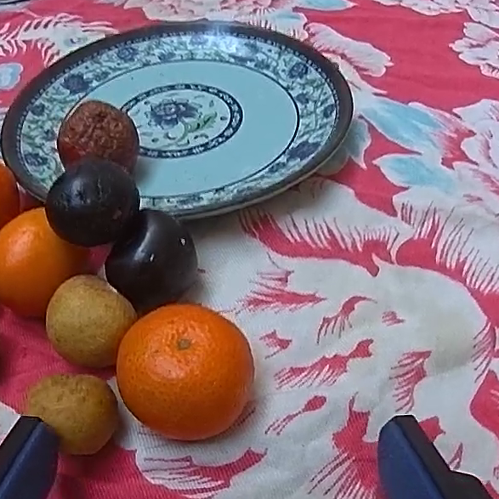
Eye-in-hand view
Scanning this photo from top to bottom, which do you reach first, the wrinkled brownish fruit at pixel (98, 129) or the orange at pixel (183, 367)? The wrinkled brownish fruit.
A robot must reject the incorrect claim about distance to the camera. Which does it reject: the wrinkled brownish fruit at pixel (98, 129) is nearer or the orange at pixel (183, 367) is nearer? The wrinkled brownish fruit is nearer.
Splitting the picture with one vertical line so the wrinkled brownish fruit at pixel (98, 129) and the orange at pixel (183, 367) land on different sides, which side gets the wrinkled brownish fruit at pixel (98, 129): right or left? Left.
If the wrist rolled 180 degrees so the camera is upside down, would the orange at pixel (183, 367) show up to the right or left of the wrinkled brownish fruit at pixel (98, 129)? Left.
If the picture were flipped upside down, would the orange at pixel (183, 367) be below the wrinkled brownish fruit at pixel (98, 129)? No.
